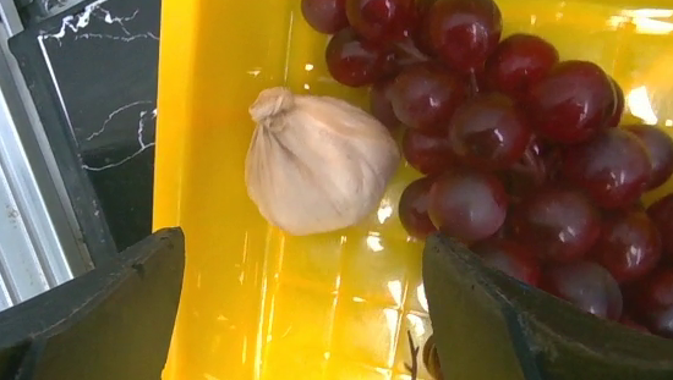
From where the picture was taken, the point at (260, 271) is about 0.212 m away.
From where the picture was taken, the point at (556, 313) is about 0.091 m away.
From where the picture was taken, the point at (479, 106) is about 0.136 m away.
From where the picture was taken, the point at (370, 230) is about 0.199 m away.
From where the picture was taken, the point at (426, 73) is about 0.145 m away.
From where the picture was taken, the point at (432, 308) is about 0.143 m away.
